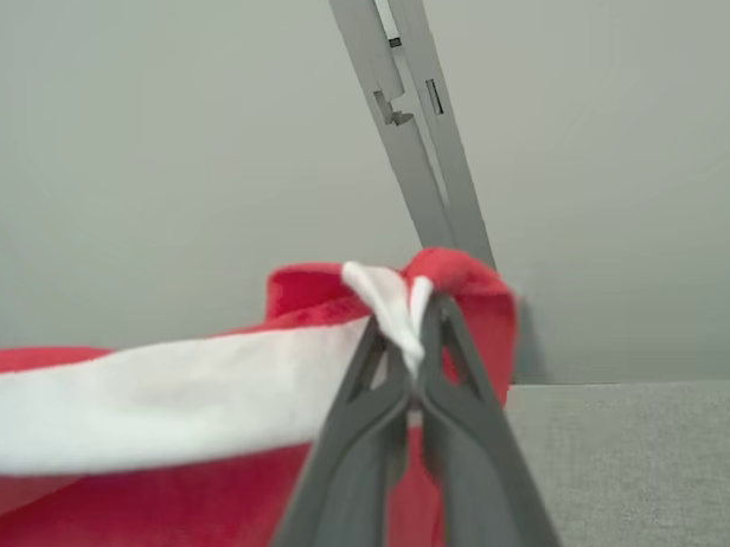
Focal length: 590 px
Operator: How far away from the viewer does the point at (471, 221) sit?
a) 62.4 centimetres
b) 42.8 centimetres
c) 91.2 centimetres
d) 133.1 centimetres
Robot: a) 62.4 centimetres
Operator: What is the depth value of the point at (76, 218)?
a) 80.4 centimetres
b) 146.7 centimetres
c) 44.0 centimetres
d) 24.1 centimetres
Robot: a) 80.4 centimetres
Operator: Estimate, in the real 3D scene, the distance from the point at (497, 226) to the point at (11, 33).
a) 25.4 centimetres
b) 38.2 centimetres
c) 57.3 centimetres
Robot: c) 57.3 centimetres
